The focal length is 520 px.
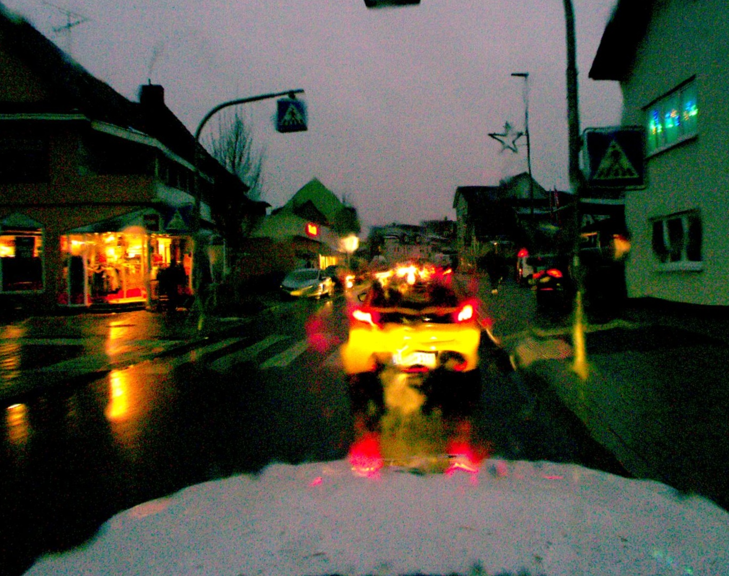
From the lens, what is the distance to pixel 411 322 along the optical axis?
242 inches

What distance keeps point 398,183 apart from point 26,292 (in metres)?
18.3

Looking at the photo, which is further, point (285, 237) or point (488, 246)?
point (488, 246)

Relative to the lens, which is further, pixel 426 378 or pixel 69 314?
pixel 69 314

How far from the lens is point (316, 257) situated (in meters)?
42.6

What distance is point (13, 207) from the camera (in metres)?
19.9

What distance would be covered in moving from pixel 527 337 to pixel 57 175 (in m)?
18.1

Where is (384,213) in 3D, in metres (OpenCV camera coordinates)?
(0.27, -0.88, 6.15)

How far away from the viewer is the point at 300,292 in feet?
79.3

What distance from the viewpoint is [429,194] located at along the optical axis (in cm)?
630

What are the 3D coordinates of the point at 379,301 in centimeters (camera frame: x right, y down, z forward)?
(22, 15, 622)

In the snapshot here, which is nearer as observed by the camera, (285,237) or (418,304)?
(418,304)

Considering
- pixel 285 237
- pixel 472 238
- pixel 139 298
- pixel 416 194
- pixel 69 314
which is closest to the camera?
pixel 416 194

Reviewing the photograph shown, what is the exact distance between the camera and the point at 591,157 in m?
6.52

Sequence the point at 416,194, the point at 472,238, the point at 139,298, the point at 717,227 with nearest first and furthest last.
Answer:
the point at 416,194 → the point at 717,227 → the point at 139,298 → the point at 472,238

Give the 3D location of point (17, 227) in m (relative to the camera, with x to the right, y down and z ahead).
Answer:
(-12.14, -2.14, 19.50)

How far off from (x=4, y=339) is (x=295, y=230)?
24.3 m

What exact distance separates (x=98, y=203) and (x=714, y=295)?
19799mm

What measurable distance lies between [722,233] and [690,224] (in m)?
1.42

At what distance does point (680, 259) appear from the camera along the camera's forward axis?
37.6ft

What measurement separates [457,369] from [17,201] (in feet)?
64.9

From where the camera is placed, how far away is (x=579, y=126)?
651cm

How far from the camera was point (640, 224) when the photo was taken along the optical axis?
1260 cm
